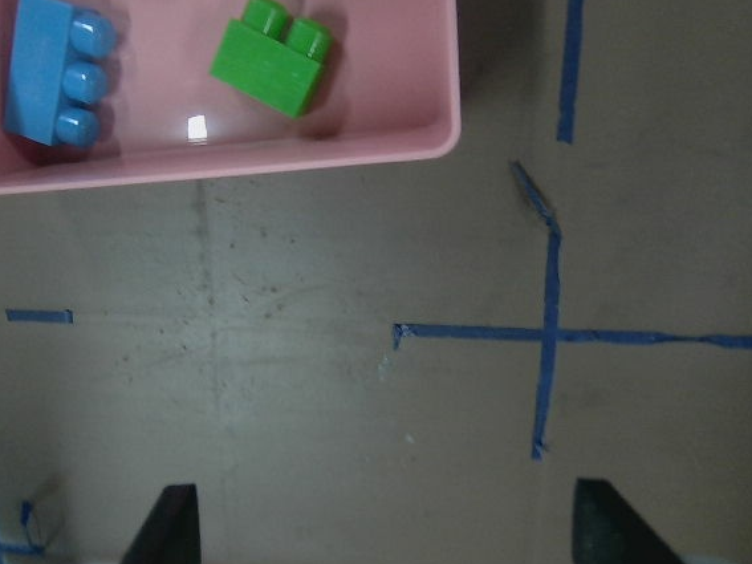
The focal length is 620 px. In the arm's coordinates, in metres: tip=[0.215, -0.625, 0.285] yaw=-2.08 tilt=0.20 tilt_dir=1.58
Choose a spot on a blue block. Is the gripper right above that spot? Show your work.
Blue block: pixel (59, 37)
Spot straight below the gripper: (423, 270)
Offset right in the image: about -0.237 m
Offset up in the image: about 0.162 m
Image right, in the arm's axes = (cos(yaw), sin(yaw)) = (cos(-2.08), sin(-2.08)) = (-0.487, -0.873)
Image up, in the arm's axes = (-sin(yaw), cos(yaw)) = (0.873, -0.487)
Move = offset right * image right + offset up * image up = -0.237 * (-0.487, -0.873) + 0.162 * (0.873, -0.487) = (0.257, 0.128) m
New position = tip + move = (0.215, -0.625) + (0.257, 0.128) = (0.472, -0.497) m
Distance to move = sqrt(0.257^2 + 0.128^2) = 0.287 m
Lined up (within 0.02 m)? 0.287 >= 0.02, so no
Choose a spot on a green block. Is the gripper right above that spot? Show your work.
Green block: pixel (276, 68)
Spot straight below the gripper: (423, 270)
Offset right in the image: about -0.091 m
Offset up in the image: about 0.137 m
Image right, in the arm's axes = (cos(yaw), sin(yaw)) = (cos(-2.08), sin(-2.08)) = (-0.487, -0.873)
Image up, in the arm's axes = (-sin(yaw), cos(yaw)) = (0.873, -0.487)
Move = offset right * image right + offset up * image up = -0.091 * (-0.487, -0.873) + 0.137 * (0.873, -0.487) = (0.164, 0.013) m
New position = tip + move = (0.215, -0.625) + (0.164, 0.013) = (0.379, -0.612) m
Distance to move = sqrt(0.164^2 + 0.013^2) = 0.165 m
Lined up (within 0.02 m)? 0.165 >= 0.02, so no
